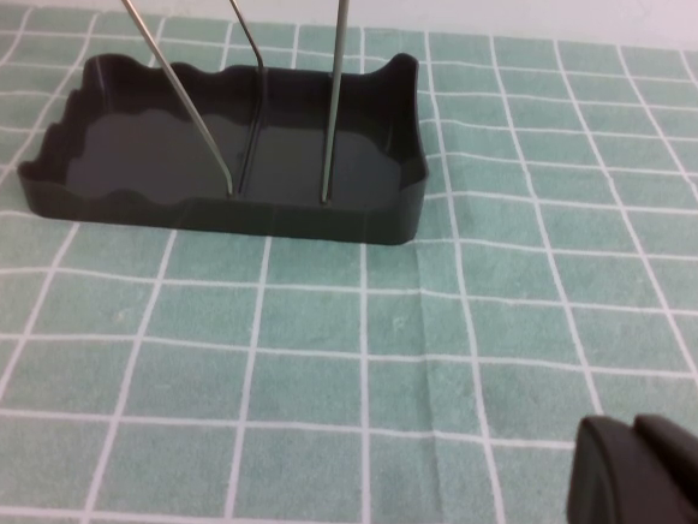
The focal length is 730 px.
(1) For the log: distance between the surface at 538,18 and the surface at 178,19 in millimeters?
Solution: 263
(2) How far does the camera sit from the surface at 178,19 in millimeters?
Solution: 534
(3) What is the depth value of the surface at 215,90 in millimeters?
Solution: 464
